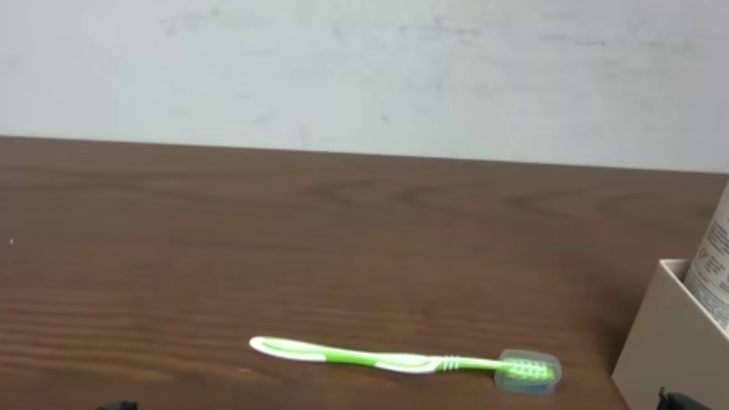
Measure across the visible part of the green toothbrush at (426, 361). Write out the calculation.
Physical size ≈ 19.2 cm
Edges: (251, 346), (560, 374)
Size in pixels = √((560 - 251)² + (374 - 346)²) = 310 px
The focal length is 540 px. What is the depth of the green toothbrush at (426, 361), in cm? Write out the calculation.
Depth = focal length × physical size / size in pixels = 540 × 19.2 / 310 = 33.4 cm
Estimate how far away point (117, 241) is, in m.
0.435
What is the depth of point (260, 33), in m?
0.544
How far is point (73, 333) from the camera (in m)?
0.345
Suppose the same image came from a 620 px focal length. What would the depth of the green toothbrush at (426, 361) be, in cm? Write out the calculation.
Depth = focal length × physical size / size in pixels = 620 × 19.2 / 310 = 38.4 cm
